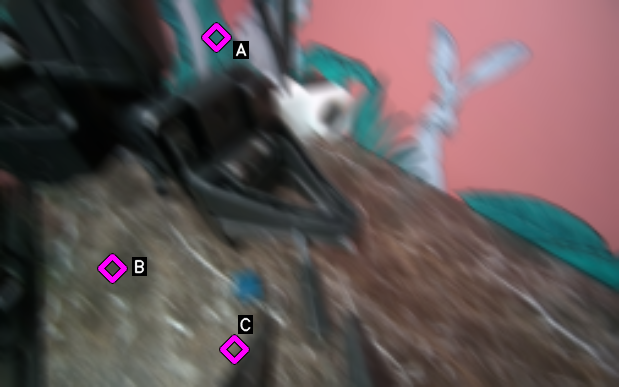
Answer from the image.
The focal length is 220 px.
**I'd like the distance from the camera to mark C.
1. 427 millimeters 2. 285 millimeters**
2. 285 millimeters

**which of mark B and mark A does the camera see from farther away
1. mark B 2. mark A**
2. mark A

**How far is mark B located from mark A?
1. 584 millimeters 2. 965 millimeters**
1. 584 millimeters

